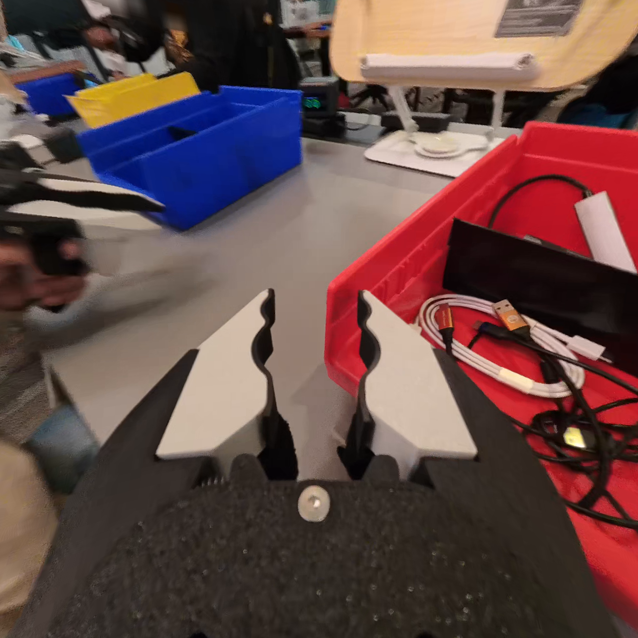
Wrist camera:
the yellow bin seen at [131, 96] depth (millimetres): 711
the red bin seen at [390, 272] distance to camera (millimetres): 178
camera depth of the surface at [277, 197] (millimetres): 428
